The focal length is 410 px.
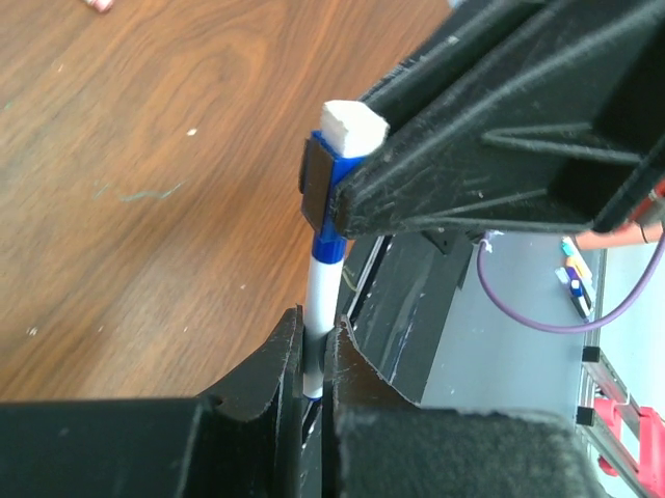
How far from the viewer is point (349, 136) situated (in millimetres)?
80

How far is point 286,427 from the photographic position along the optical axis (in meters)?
0.100

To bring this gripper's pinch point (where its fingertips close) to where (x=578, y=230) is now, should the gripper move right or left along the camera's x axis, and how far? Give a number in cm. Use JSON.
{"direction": "right", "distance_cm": 7.6}

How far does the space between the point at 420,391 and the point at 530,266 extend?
0.319 metres

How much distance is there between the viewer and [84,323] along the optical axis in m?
0.218

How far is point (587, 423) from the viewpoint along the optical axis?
643 mm

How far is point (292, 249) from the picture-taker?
1.052 feet

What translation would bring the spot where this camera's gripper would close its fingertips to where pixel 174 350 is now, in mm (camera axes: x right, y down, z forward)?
(-94, 36, 101)

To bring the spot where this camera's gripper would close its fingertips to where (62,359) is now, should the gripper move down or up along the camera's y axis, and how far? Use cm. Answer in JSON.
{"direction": "down", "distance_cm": 3.2}

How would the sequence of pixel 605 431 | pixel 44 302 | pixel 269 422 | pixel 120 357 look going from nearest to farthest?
pixel 269 422, pixel 44 302, pixel 120 357, pixel 605 431

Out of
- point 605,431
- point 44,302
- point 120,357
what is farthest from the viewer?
point 605,431

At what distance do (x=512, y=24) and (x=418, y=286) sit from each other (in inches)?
13.46

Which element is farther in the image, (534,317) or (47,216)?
(534,317)

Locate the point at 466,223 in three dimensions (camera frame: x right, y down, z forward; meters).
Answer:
(0.032, -0.007, 0.103)

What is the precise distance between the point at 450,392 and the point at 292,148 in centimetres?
30.0

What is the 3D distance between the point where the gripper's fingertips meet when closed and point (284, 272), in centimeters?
16.8

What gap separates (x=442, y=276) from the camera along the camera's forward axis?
44.6 cm

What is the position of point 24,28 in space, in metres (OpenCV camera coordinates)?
(-0.169, -0.120, 0.216)

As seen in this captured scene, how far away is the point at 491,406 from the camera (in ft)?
1.591

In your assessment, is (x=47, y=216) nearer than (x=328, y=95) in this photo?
Yes

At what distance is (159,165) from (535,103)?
0.760 ft

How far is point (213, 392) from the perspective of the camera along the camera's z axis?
7.8cm

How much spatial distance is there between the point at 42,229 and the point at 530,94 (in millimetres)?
234

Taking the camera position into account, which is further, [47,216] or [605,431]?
[605,431]

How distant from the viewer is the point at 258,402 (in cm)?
7.3

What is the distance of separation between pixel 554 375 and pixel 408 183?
0.656 meters

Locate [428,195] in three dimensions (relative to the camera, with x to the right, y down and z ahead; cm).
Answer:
(2.1, -1.3, 9.3)
